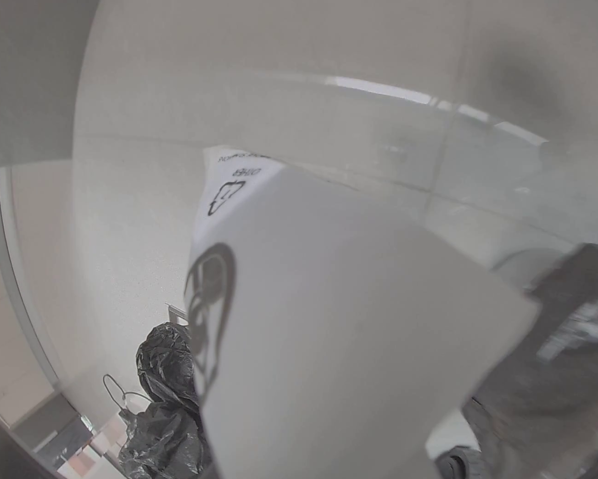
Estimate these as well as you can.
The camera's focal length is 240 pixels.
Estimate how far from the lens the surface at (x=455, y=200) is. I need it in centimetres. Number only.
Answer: 30.4
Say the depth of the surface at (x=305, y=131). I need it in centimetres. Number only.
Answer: 34.6
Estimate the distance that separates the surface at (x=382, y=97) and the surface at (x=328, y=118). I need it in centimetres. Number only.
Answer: 8.5
